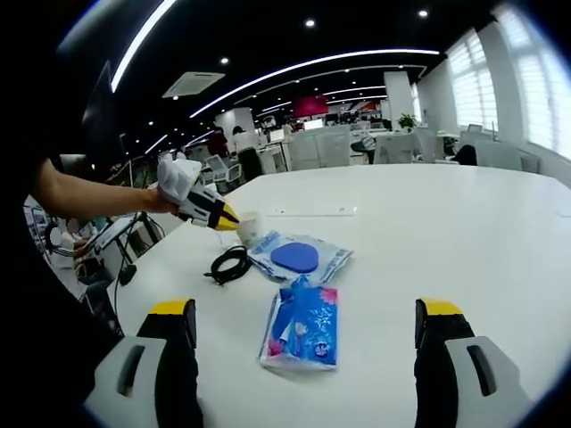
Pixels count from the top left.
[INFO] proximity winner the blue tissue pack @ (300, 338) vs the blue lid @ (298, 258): The blue tissue pack
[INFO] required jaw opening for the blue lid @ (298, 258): 10.3 centimeters
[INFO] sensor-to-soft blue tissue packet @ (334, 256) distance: 35.6 centimeters
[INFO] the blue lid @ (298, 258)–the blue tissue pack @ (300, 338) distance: 18.7 centimeters
